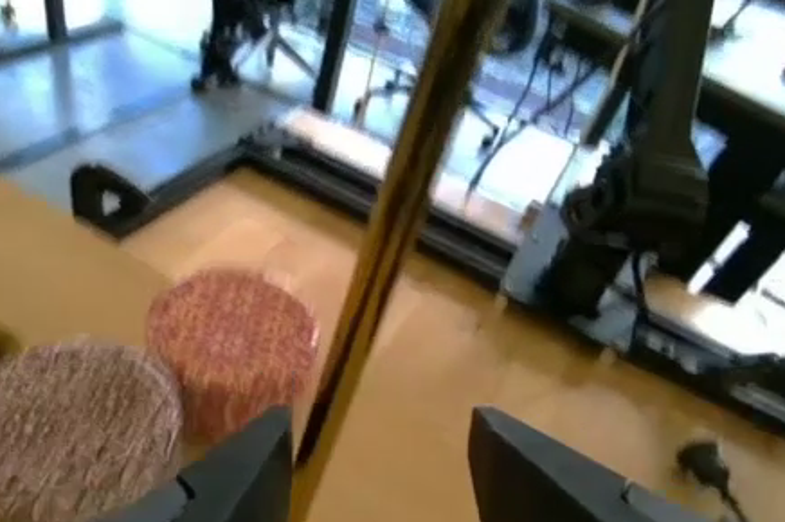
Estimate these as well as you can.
Q: What's the horizontal offset of the purplish cup at <69, 432> from the tool tip in this view in centimetres? Round it.
A: left 8
Q: Determine the axial distance between the fingertips and the purplish cup at <69, 432>. Use centimetres. Round it.
A: 5
Q: Which way in the onboard image, up or down, gets the tool pointing at the purplish cup at <69, 432>?
A: down
